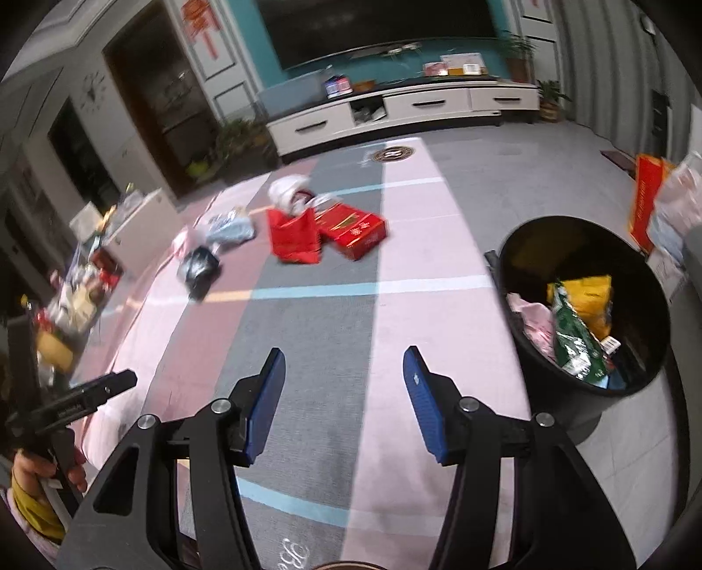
Prompt: Ignore everything else; how wide is the red paper bag near (292, 237)?
Response: about 6.5 centimeters

Prompt: What depth would a depth sensor at the camera report for the white TV cabinet near (395, 112)?
Response: about 151.6 centimeters

Prompt: Camera-to-red paper bag near (292, 237) range?
Response: about 31.5 centimeters

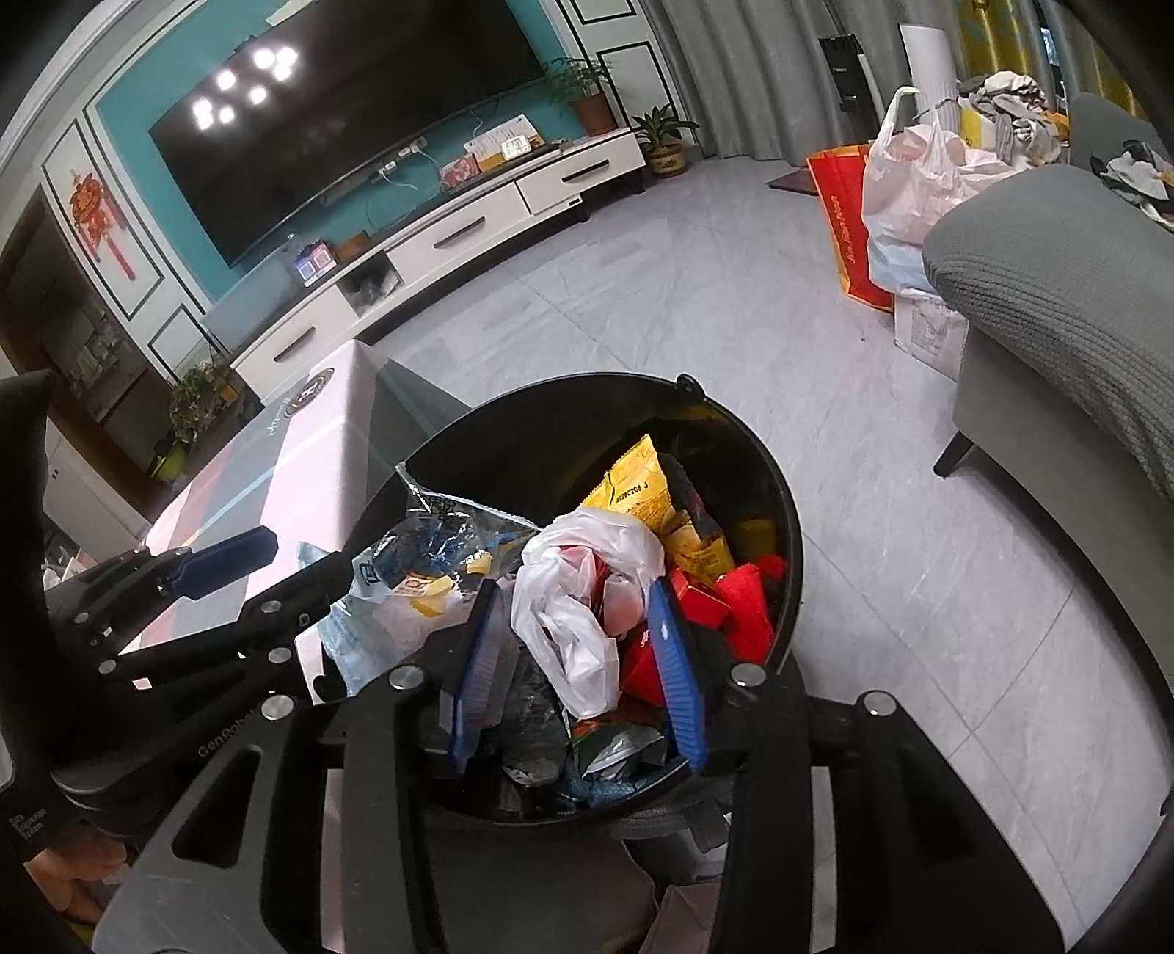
Prompt: Ignore everything else; how wide is the white plastic bag near (581, 585)?
Response: about 5.2 centimeters

Prompt: What depth would a depth sensor at the camera report for the white plastic bag near (581, 585)?
Response: about 18.4 centimeters

